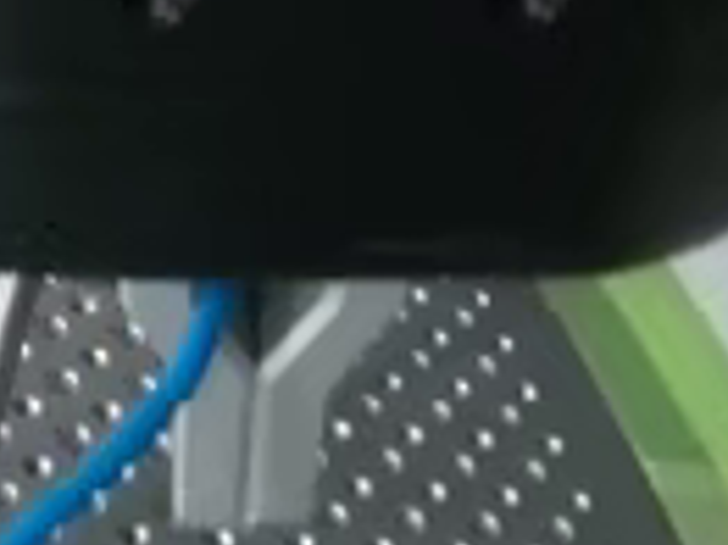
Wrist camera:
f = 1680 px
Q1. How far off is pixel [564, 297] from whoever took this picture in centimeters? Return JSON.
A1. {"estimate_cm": 50.6}

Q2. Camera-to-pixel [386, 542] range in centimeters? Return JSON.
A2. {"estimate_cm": 39.7}

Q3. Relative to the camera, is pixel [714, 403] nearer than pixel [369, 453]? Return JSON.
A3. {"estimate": false}

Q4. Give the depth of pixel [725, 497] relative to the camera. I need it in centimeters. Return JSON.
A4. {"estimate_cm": 45.5}

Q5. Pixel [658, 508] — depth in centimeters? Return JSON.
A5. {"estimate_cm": 44.1}

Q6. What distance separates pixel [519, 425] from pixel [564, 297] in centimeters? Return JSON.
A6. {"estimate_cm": 6.7}

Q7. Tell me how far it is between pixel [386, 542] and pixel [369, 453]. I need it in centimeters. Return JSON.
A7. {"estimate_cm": 3.0}

